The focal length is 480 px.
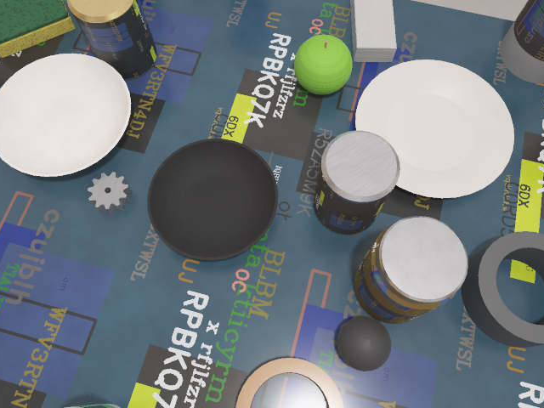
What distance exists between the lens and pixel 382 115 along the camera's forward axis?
0.585m

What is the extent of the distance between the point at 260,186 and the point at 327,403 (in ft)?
0.776

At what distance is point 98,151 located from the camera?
567mm

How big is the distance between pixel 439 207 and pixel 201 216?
0.270 meters

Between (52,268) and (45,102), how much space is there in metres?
0.210

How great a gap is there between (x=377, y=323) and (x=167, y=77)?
1.284 ft

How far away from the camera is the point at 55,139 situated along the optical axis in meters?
0.581

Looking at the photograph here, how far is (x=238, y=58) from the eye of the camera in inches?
24.60

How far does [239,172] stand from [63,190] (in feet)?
0.673

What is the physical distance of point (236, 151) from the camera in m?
0.554

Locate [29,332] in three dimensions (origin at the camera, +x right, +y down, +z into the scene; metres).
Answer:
(-0.253, 0.134, 0.506)

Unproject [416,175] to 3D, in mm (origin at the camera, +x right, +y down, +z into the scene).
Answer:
(165, -33, 554)

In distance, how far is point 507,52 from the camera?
23.88 inches

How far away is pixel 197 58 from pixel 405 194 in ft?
1.029

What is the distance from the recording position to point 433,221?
41.2 cm

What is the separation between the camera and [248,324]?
50.6cm

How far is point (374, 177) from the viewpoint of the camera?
444 mm

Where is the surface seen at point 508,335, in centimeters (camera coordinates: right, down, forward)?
(22.7, 12.6, 46.3)
